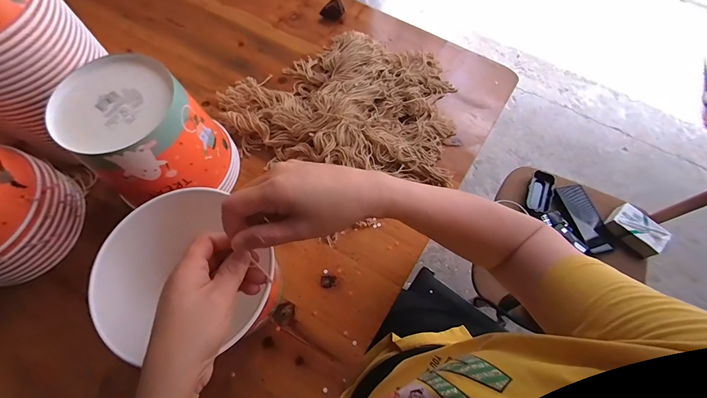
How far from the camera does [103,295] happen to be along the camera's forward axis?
29.1 centimetres

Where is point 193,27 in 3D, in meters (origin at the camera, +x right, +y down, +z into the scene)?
(-0.295, -0.317, 0.599)

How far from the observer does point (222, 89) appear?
21.38 inches

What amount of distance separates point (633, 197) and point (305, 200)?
4.824 ft

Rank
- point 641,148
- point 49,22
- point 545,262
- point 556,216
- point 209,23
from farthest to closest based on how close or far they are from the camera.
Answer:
1. point 641,148
2. point 556,216
3. point 209,23
4. point 49,22
5. point 545,262

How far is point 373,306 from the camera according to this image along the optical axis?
16.42 inches

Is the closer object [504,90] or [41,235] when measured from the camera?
[41,235]

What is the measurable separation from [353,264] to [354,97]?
0.792 ft

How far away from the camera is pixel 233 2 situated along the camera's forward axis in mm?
626

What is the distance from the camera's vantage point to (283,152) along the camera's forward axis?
48.9cm

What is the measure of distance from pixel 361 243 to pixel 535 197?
569mm

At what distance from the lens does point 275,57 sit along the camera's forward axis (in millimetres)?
579

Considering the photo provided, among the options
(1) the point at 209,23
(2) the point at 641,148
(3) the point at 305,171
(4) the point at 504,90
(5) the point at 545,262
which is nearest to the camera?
(3) the point at 305,171

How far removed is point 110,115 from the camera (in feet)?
1.14

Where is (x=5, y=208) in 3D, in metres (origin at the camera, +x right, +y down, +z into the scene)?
(-0.385, 0.011, 0.359)

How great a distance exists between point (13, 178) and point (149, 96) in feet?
0.61

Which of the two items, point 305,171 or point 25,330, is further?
point 25,330

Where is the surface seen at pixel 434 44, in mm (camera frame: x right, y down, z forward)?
(146, -278, 585)

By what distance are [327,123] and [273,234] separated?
0.25 meters

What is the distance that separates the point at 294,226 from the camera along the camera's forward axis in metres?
0.26

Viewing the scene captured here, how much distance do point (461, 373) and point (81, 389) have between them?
1.419 feet

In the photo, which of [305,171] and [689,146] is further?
[689,146]

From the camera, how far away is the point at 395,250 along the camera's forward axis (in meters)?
0.44
